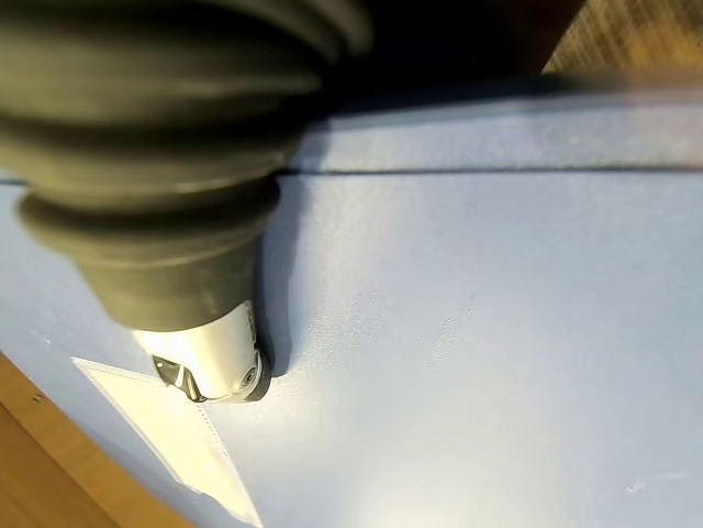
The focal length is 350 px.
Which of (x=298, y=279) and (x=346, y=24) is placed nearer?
(x=346, y=24)

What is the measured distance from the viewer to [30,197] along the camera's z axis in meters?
0.066

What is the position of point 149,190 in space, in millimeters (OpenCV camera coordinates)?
(-31, -15, 58)

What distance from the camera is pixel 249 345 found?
0.110 metres

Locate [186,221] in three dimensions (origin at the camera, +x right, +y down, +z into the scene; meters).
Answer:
(-0.027, -0.011, 0.063)

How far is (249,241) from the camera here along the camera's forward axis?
75 millimetres

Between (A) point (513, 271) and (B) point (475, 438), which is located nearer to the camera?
(A) point (513, 271)

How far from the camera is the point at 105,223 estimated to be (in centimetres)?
6.3

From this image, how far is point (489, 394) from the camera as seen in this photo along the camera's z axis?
0.090 meters

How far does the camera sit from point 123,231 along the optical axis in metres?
0.062

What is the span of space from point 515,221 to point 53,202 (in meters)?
0.084

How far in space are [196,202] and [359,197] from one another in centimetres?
3.2

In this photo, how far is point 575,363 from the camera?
73mm

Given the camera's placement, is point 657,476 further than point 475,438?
No

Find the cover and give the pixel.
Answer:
[493, 330]

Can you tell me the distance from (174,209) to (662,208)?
0.077m

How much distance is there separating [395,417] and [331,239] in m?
0.078

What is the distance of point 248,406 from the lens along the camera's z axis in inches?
6.57
